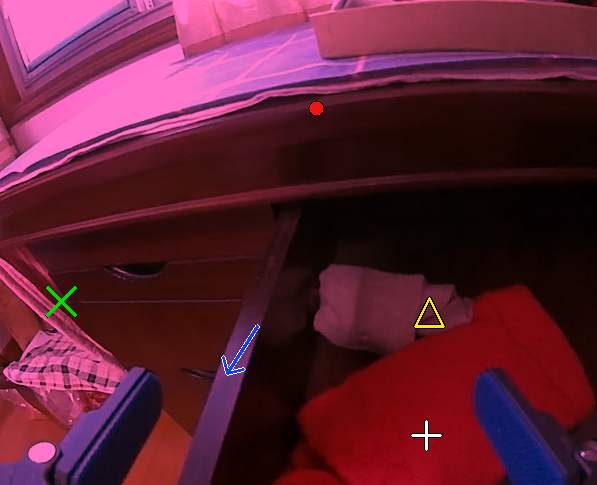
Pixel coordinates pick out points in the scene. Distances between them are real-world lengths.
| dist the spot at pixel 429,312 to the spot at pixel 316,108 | 13 cm |
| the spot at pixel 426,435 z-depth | 14 cm |
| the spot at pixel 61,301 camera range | 41 cm |
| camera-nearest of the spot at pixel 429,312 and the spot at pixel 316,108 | the spot at pixel 316,108 |
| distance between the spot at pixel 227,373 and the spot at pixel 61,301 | 38 cm |
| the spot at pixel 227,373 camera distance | 14 cm |
